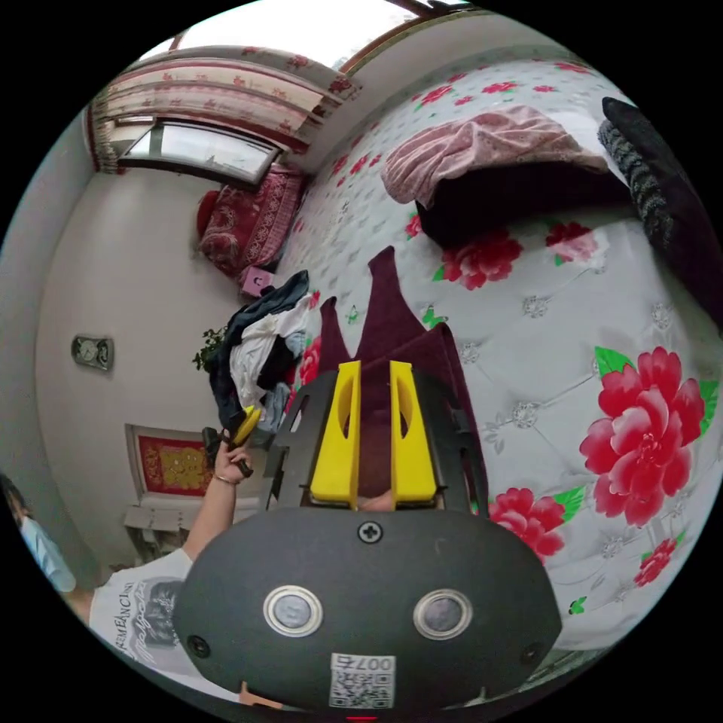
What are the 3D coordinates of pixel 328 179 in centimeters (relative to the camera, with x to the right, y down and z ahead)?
(-22.4, -124.5, 105.5)

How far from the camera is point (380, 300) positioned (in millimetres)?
478

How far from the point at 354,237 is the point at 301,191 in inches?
54.46

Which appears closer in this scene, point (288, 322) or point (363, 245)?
point (363, 245)

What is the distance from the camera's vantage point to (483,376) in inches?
10.97

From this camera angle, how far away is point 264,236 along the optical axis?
1.34 meters

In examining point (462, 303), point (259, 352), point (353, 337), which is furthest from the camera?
point (259, 352)

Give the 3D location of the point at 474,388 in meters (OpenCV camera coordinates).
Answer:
(0.165, 0.029, 0.287)

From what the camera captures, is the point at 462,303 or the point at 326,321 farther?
the point at 326,321

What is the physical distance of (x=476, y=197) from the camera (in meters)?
0.24

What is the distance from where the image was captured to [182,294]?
1.46 m

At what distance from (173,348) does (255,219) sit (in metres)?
1.36

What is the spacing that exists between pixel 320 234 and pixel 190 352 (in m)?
1.65

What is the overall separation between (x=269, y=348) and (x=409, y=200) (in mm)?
663

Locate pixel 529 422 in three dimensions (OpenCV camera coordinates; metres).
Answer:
(0.216, 0.069, 0.218)

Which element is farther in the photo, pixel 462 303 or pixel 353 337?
pixel 353 337

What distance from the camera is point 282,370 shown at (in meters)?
0.78

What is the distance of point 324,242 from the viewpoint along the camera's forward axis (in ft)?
2.75

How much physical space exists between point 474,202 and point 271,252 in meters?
1.58

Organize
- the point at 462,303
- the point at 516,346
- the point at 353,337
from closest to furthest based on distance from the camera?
1. the point at 516,346
2. the point at 462,303
3. the point at 353,337

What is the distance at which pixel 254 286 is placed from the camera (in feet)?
4.69

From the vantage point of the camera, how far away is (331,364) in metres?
0.58

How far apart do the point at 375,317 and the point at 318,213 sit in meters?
0.99
